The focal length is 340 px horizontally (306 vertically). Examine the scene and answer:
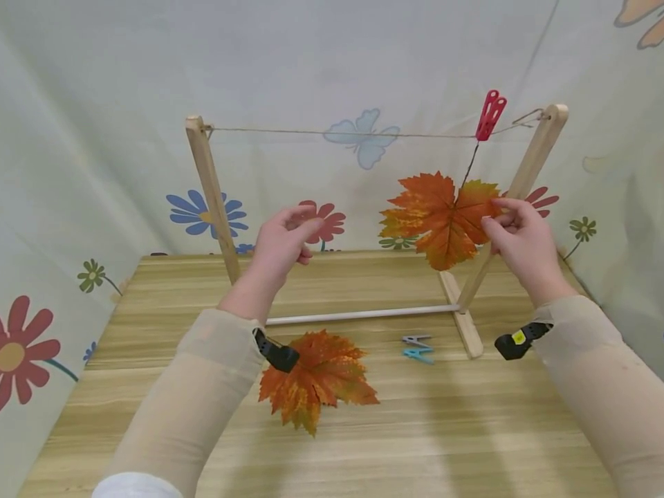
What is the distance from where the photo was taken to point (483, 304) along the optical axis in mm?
690

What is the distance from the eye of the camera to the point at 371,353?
2.055 feet

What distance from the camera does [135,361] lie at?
642mm

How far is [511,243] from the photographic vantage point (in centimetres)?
39.7

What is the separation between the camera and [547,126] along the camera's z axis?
1.202 feet

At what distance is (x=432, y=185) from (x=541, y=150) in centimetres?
12.9

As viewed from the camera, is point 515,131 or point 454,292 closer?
point 515,131

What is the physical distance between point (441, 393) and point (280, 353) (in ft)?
1.109

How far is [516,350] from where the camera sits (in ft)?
1.293

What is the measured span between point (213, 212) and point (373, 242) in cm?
45.3

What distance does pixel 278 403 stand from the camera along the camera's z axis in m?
0.563

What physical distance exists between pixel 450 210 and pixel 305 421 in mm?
427

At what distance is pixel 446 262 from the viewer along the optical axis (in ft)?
1.696

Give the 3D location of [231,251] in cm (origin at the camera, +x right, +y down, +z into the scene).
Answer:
(-14.2, 0.4, 48.5)

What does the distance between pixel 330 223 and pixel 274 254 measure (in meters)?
0.350

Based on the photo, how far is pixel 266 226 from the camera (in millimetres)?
435

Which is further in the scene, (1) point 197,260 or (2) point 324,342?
(1) point 197,260

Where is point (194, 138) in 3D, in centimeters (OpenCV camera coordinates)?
(-13.6, -12.1, 34.2)

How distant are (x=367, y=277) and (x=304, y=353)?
0.807 ft

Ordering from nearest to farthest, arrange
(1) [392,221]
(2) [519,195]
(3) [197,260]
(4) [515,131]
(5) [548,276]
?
(5) [548,276]
(2) [519,195]
(1) [392,221]
(4) [515,131]
(3) [197,260]

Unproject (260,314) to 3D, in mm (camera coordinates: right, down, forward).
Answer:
(-78, 79, 375)

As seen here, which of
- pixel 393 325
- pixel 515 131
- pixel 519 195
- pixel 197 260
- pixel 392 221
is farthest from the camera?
pixel 197 260
